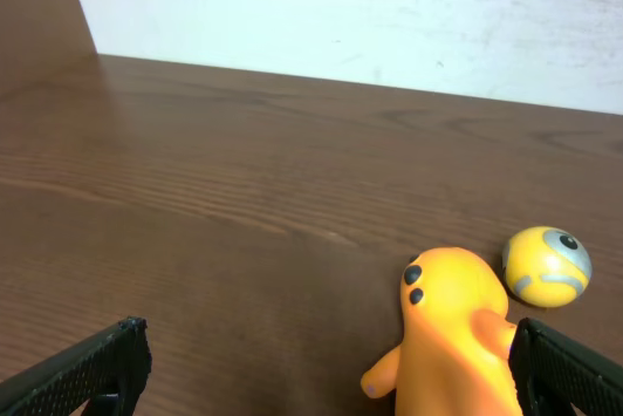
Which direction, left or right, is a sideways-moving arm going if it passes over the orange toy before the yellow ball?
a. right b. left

a

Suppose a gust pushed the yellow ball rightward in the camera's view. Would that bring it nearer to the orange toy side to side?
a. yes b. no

b

